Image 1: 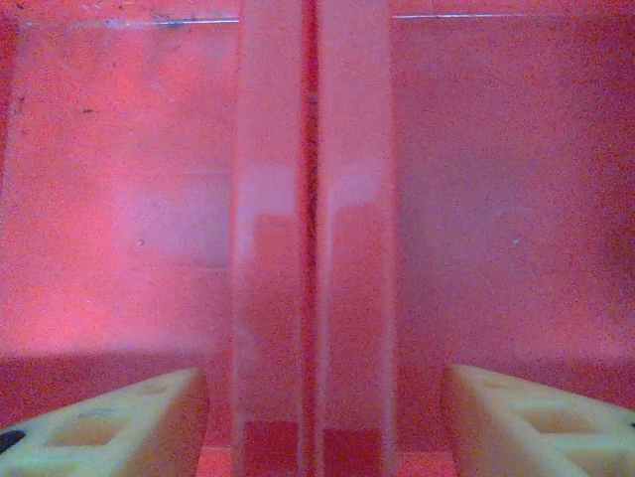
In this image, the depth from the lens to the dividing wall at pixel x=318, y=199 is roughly 2.0 inches.
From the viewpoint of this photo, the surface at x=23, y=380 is 4.8 inches away.
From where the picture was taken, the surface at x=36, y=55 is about 5.3 inches away.
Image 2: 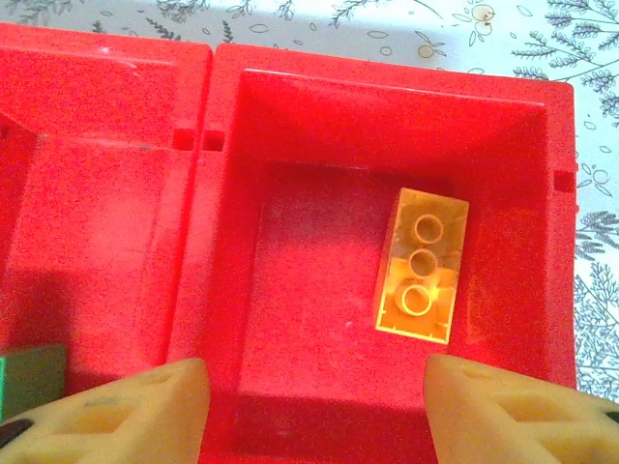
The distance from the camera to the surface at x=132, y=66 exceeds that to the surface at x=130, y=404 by 2.1 inches.
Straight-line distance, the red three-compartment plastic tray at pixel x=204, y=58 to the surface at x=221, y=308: 3.3 inches.
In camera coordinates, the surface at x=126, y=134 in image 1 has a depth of 5.2 inches.
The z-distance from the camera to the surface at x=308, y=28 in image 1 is 2.1 inches.
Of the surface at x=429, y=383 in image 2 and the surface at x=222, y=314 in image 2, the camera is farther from the surface at x=222, y=314 in image 2.
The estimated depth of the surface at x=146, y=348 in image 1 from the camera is 4.8 inches.
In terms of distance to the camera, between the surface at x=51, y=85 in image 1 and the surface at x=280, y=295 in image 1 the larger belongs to the surface at x=51, y=85 in image 1.
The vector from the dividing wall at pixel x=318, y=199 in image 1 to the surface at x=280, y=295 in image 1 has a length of 0.5 inches.
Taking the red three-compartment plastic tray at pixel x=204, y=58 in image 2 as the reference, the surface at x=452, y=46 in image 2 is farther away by 3.5 inches.
